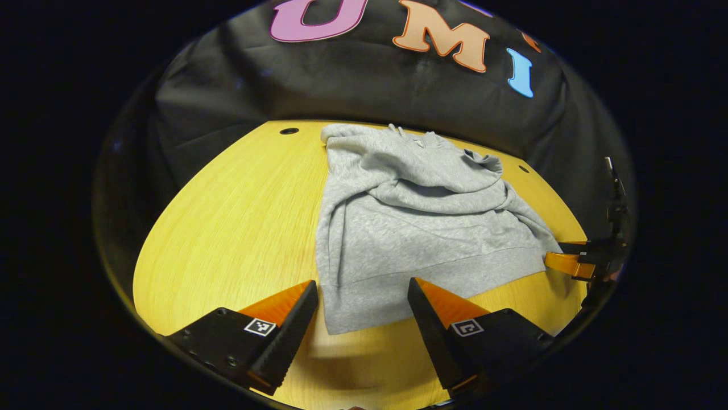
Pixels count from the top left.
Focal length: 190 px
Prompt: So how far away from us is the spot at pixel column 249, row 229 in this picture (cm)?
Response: 19 centimetres

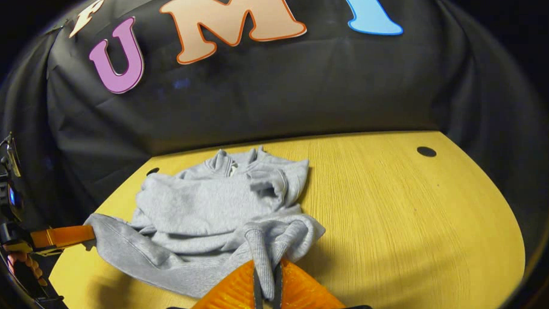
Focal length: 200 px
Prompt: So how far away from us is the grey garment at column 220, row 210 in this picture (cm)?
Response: 31 centimetres

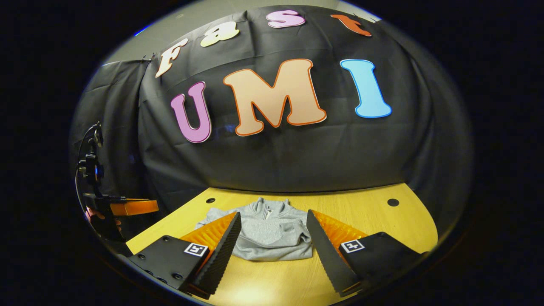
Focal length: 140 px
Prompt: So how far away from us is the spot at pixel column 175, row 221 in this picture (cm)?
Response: 46 centimetres

